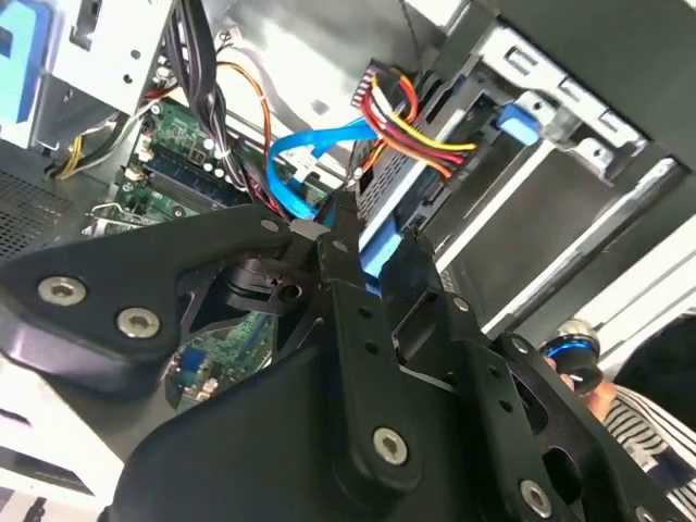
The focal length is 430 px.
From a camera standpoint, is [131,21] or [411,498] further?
[131,21]

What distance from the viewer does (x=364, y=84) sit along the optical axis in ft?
0.641

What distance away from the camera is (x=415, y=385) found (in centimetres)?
8.8

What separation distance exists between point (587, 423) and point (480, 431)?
0.035m

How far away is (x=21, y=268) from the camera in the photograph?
0.064 metres

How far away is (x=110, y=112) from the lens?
23.8cm

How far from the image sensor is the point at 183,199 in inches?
13.53

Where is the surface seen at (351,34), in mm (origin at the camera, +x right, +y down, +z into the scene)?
(4, -160, 305)

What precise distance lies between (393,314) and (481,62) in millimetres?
133

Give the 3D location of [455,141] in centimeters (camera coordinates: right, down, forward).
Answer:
(5.0, -5.4, 19.8)

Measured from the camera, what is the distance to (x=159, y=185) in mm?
335

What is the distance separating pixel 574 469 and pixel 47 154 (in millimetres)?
406

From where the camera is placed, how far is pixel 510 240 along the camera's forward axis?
0.283 m

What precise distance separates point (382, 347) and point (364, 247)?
14.8cm

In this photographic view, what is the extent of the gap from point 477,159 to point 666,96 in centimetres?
7.0

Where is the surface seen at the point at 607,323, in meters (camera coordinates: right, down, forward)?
(0.278, 0.069, 0.455)

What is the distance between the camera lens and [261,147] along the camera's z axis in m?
0.342

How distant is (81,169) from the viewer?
0.334 m

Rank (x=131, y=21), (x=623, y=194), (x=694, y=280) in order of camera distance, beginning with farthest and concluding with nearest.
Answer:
(x=694, y=280) → (x=623, y=194) → (x=131, y=21)

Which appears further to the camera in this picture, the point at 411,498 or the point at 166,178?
the point at 166,178

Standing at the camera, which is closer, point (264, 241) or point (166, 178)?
point (264, 241)

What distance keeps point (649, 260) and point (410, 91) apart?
1.088 ft

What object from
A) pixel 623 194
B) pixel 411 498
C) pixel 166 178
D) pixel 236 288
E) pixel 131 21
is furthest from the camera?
pixel 166 178
